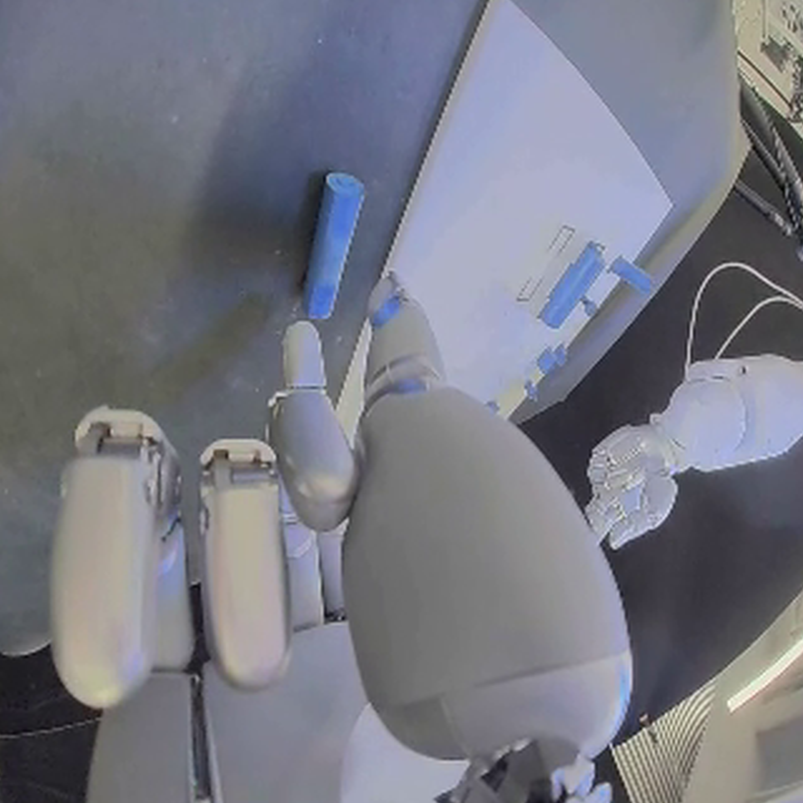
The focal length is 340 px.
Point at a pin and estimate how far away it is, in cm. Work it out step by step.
Position in the image: (332, 242)
Opposite edges: (319, 321), (346, 175)
Size in the image = sqrt((346 - 319)^2 + (321 - 175)^2) = 148 px
Actual size ≈ 5.1 cm
Distance = focal length * actual size / size in the image = 340 * 5.1 / 148 = 11.7 cm
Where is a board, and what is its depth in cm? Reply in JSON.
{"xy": [518, 171], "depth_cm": 14.7}
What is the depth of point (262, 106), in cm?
8.2
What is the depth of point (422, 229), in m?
0.149
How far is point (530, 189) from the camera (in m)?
0.161
